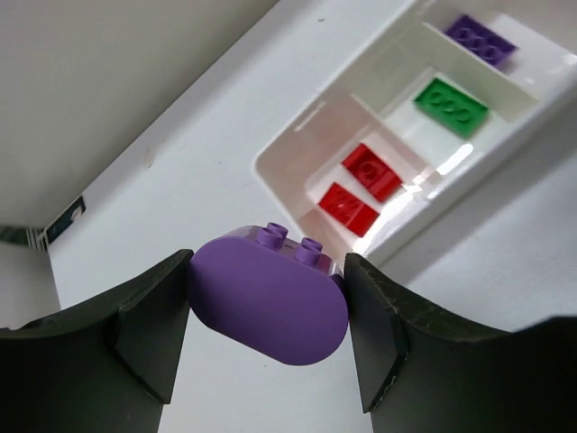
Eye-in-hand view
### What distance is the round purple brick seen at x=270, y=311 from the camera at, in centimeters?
12.9 centimeters

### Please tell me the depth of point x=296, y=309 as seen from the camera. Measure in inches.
5.0 inches

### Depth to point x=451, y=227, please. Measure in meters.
0.332 meters

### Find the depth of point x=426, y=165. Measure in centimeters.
33.9 centimeters

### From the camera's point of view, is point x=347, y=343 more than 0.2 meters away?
Yep

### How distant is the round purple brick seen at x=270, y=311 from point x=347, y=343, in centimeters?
25.4 centimeters

